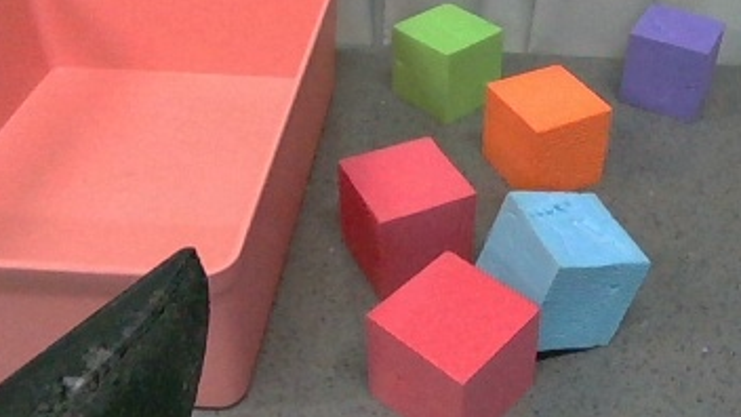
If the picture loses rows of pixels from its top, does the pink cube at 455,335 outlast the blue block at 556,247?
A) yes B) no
A) yes
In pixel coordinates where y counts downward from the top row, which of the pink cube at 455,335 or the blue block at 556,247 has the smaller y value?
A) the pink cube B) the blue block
B) the blue block
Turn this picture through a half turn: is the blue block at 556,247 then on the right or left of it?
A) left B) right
A) left
